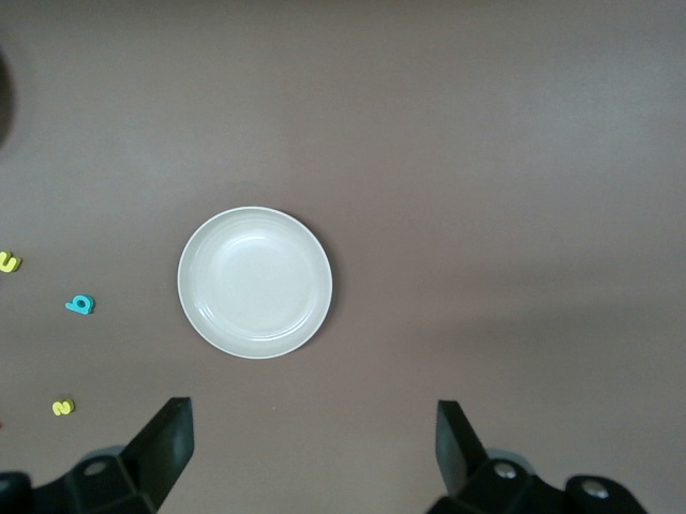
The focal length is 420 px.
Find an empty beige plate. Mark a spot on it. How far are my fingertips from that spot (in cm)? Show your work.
Where the fingertips would meet: at (318, 409), depth ≈ 16.4 cm
Empty beige plate: at (256, 282), depth ≈ 54.7 cm
Ahead = object depth - fingertip depth = 54.7 - 16.4 = 38.3 cm
Right of the fingertips ≈ -10.6 cm
Down from the fingertips ≈ -2.9 cm
Total distance = sqrt(ahead^2 + right^2 + down^2) = sqrt(38.3^2 + (-10.6)^2 + (-2.9)^2) = 39.8 cm
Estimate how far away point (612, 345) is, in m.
0.55
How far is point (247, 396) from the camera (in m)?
0.58
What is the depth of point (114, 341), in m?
0.57
